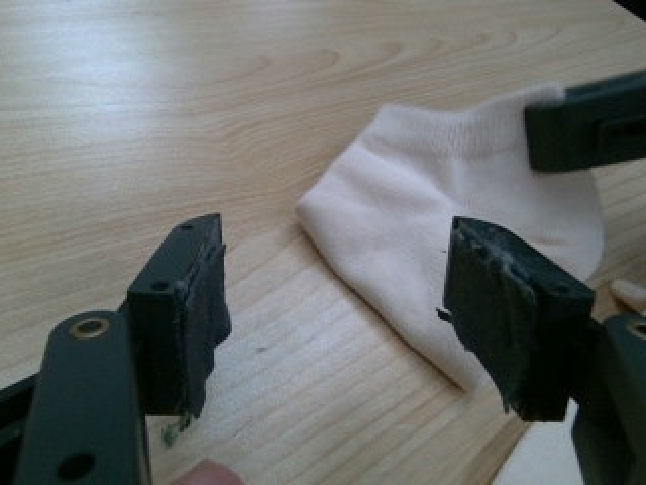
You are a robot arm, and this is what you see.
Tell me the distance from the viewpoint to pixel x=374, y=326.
0.14 meters.
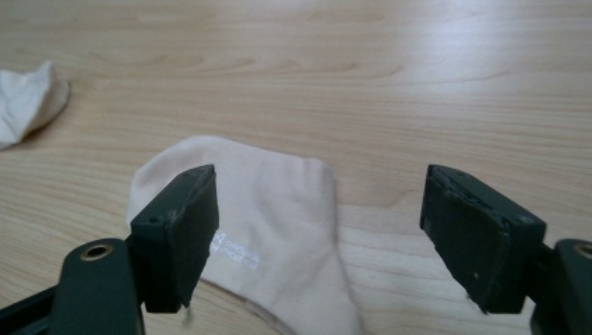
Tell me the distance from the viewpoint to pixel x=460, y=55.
0.21 meters.
